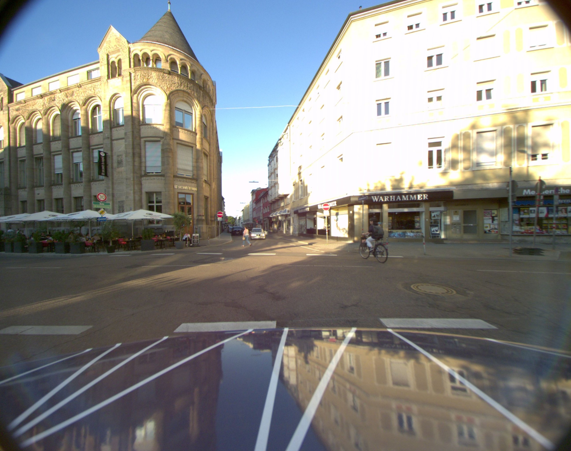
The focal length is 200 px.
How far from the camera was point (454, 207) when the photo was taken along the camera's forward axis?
47.5 ft

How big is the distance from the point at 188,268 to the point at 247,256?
3.13m

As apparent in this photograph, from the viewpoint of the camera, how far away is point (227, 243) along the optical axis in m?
20.3

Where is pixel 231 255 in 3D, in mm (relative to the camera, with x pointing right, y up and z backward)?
(-3026, -1523, -11040)

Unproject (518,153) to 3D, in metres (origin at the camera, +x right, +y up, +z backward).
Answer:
(14.84, 4.74, -12.84)

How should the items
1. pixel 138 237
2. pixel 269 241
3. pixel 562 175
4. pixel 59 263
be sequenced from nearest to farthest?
pixel 59 263, pixel 562 175, pixel 138 237, pixel 269 241

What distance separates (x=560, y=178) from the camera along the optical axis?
12.3 metres

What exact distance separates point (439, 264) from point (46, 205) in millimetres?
39775

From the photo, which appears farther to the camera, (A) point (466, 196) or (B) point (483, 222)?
(B) point (483, 222)

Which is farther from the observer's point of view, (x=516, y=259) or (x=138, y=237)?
(x=138, y=237)

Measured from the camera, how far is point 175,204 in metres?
21.8

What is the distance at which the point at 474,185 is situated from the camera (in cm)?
1348

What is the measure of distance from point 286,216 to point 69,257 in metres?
27.3

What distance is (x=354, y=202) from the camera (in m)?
14.9

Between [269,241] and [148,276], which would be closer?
[148,276]

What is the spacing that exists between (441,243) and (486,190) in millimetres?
4355

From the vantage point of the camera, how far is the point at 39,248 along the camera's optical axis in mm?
13964

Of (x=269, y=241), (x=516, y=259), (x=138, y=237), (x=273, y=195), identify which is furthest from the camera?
(x=273, y=195)

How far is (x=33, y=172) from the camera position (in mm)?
25850

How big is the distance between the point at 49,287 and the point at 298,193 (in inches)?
973

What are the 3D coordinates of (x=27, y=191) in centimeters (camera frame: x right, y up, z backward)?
(-3417, 484, -2647)

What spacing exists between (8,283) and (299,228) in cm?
2408

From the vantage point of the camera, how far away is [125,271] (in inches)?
310
